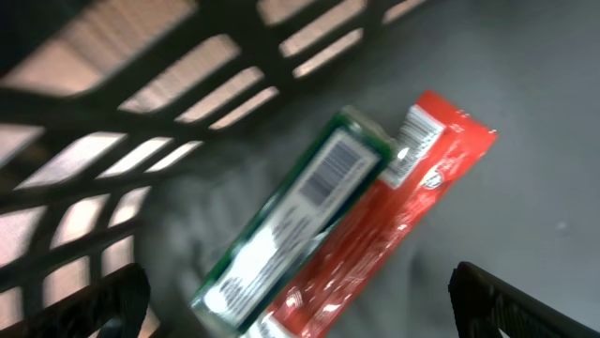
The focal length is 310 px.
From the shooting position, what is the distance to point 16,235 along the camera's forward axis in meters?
0.08

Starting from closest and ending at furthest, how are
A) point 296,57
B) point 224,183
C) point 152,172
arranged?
1. point 296,57
2. point 152,172
3. point 224,183

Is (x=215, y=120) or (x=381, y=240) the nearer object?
(x=215, y=120)

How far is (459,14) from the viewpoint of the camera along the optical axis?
0.13 metres

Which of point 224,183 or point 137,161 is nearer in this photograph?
point 137,161

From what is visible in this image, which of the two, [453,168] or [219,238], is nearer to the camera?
[453,168]

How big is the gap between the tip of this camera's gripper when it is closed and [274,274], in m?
0.02

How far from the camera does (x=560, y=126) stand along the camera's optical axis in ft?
0.42

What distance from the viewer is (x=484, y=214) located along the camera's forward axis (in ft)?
0.45

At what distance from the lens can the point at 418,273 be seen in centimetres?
14.3

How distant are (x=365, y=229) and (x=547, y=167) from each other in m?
0.09

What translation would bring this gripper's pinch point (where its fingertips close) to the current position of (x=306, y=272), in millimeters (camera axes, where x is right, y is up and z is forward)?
(3, -11, 37)

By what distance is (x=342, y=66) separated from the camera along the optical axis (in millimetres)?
130

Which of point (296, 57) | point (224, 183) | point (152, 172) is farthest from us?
point (224, 183)

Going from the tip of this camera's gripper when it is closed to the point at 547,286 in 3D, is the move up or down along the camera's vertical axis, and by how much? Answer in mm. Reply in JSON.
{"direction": "down", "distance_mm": 20}

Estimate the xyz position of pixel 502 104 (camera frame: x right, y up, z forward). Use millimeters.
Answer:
(87, 28, 130)

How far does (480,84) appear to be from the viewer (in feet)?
0.42

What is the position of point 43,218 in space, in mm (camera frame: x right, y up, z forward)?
(-72, -13, 84)

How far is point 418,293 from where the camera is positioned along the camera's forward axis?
5.71 inches

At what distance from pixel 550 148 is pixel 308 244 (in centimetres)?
11.4

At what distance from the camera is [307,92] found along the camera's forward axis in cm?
13.3

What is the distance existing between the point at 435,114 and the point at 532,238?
0.240ft

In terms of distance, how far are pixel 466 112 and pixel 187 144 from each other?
0.12 m

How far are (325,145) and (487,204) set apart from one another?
85 mm

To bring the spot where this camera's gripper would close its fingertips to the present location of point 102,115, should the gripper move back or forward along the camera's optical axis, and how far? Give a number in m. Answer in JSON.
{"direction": "back", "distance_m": 0.030}

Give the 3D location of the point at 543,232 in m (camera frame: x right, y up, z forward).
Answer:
(0.110, -0.028, 0.136)

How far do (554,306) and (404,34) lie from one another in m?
0.14
